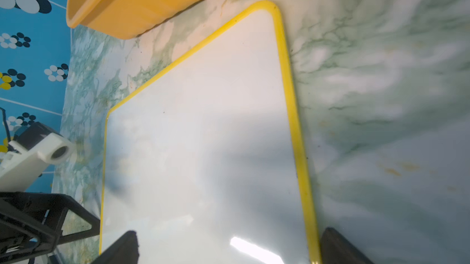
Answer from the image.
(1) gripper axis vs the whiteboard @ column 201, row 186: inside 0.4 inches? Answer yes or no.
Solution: no
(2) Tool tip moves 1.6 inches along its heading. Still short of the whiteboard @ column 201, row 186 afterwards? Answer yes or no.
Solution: yes
